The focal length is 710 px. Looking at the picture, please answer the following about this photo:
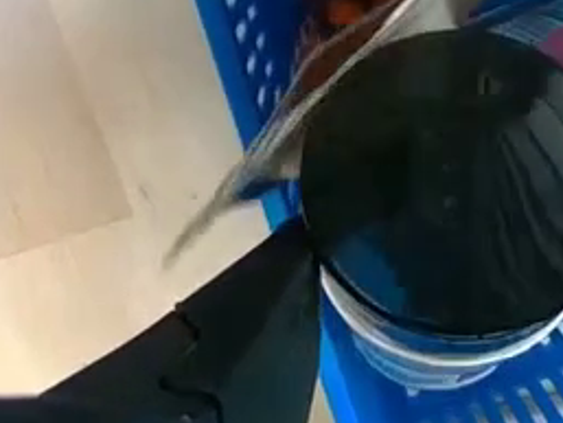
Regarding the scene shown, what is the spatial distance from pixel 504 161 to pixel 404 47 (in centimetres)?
2.0

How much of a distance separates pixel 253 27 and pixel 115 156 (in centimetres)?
6.4

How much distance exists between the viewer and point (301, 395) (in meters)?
0.091

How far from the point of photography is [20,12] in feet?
0.582

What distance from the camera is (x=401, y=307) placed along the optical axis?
3.44 inches

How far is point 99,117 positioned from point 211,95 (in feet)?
0.092

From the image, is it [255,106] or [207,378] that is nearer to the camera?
[207,378]

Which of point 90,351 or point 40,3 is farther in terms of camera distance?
point 90,351

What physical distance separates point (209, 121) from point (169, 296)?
0.051 m

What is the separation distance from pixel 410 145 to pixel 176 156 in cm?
11.5

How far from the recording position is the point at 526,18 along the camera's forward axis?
16.1 cm

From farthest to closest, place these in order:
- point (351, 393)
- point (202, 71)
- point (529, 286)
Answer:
point (202, 71) → point (351, 393) → point (529, 286)

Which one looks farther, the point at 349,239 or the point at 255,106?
the point at 255,106

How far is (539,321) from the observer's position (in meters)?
0.085

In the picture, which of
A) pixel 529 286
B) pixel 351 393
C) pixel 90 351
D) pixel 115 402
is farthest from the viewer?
pixel 90 351

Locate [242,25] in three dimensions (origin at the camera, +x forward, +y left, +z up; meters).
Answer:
(0.140, 0.007, 0.036)

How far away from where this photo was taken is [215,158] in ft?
0.640

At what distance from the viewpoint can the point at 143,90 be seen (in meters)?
0.187

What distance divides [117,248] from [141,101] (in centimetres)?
4.1

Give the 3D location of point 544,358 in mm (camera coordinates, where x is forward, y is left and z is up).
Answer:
(200, -75, -42)

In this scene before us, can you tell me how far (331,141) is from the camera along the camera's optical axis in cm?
9.0

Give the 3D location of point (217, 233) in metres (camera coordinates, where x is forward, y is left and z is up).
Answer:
(0.203, 0.016, -0.005)

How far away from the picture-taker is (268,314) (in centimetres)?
7.7
